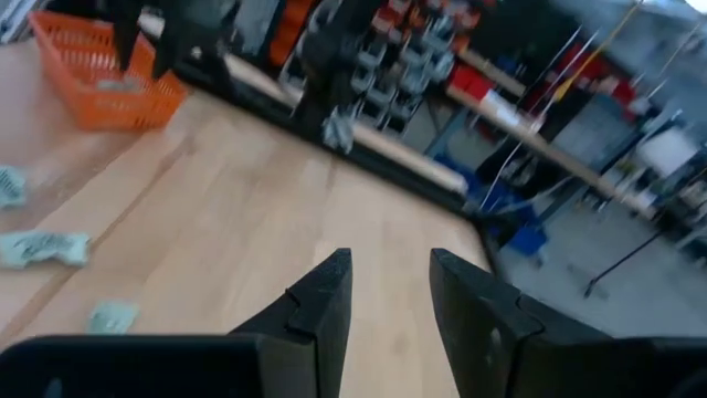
Q: the sachets at pixel (45, 249) vs the spot at (570, 160), which is further away
Answer in JSON.
A: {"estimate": "spot at (570, 160)"}
Q: please estimate depth for the spot at (436, 87)
In feet, please. Answer in JSON.
A: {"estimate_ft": 6.9}
Q: Checking: how far is the spot at (631, 113) from my camera right now? In feet, please. Answer in JSON.
A: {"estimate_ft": 6.9}
Q: Depth to the spot at (578, 133), please. In feet, please. Answer in JSON.
A: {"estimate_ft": 7.3}
Q: Compare the depth of the spot at (399, 163) and the spot at (471, 153); which is closer to the camera? Answer in JSON.
A: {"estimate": "spot at (399, 163)"}
Q: From where this photo was taken, how far away is the spot at (686, 296)? In feet, please. Answer in JSON.
A: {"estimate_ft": 13.3}
